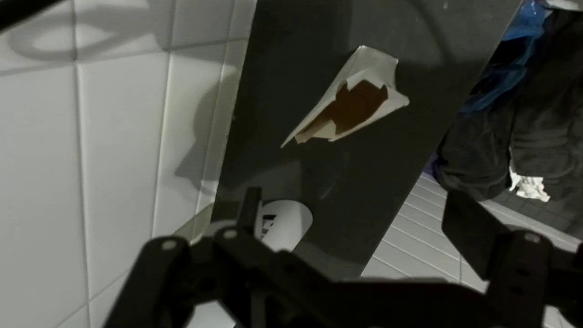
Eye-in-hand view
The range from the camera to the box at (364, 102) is 20.3 cm.
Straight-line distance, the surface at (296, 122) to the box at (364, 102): 14.7 cm.
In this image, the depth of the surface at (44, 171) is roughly 20.2 cm.
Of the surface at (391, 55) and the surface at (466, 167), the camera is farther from the surface at (466, 167).
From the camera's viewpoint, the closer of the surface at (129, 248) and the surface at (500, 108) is the surface at (129, 248).
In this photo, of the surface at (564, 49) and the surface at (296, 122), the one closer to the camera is the surface at (296, 122).
